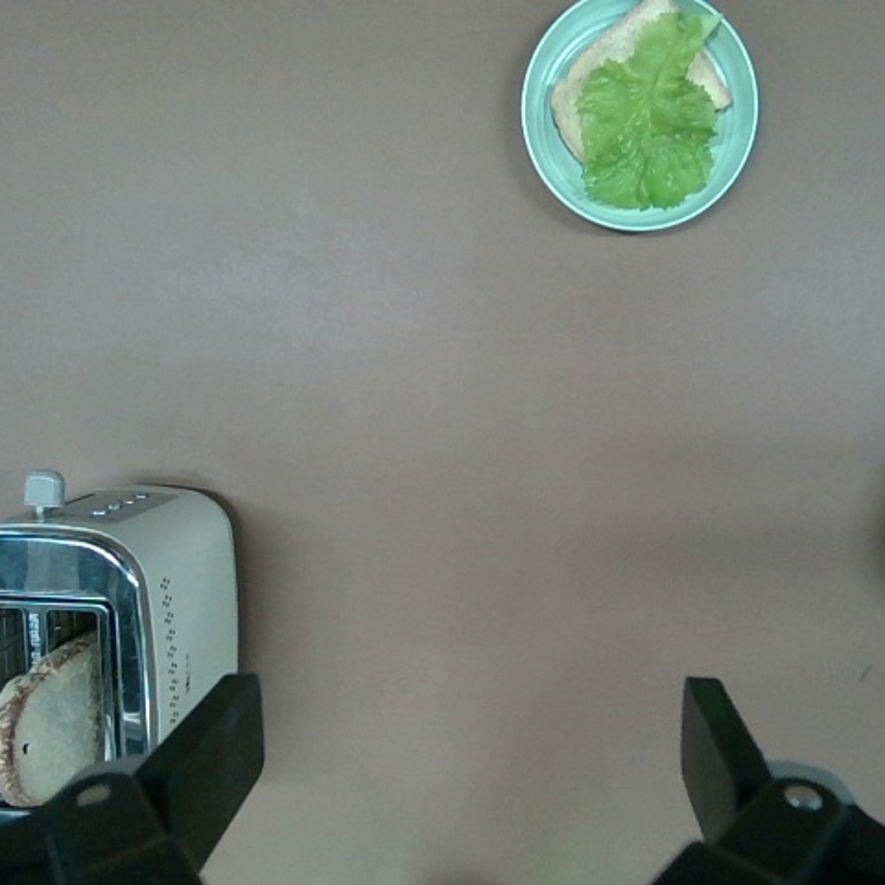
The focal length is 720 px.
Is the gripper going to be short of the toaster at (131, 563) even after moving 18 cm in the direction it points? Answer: yep
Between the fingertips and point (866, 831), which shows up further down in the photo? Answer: Point (866, 831)
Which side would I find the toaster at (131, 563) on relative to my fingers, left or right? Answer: Left!
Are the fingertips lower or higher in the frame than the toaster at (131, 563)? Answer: Lower
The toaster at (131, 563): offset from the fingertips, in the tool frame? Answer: 25.9 cm left; 4.5 cm down; 32.8 cm forward
